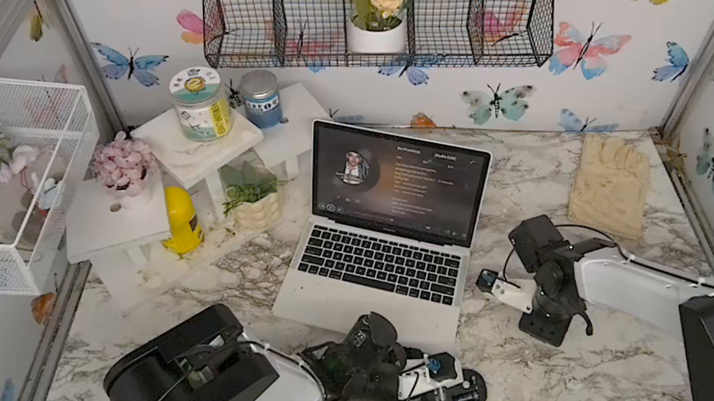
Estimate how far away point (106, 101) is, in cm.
117.9
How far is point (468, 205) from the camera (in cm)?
97.9
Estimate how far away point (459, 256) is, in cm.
102.7
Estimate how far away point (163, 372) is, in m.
0.502
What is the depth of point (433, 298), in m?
0.977
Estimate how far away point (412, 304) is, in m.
0.975
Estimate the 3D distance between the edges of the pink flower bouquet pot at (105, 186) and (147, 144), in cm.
8.2
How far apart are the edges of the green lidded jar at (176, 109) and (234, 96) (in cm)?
8.5
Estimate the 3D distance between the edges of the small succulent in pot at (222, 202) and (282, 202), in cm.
10.5
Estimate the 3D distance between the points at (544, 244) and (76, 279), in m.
0.827
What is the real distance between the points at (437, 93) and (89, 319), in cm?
78.3
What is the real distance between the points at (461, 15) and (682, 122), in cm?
56.8
